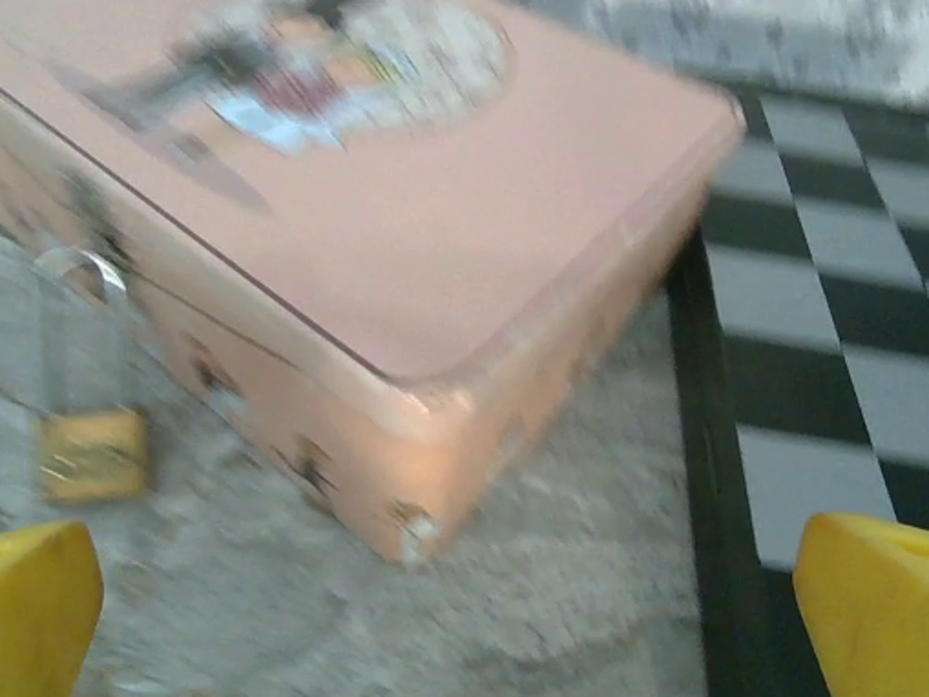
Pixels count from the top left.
Which way along the image's horizontal axis does the pink tin located at (x=404, y=192) need to go to meet the padlock located at (x=90, y=438)? Reply with left or right.
Left

Is 15 cm of forward travel enough to carry the fingertips beyond the point where they line up with the pink tin located at (x=404, y=192)?
Yes

From the padlock located at (x=90, y=438), is the pink tin located at (x=404, y=192) down or up in the frame?
Up

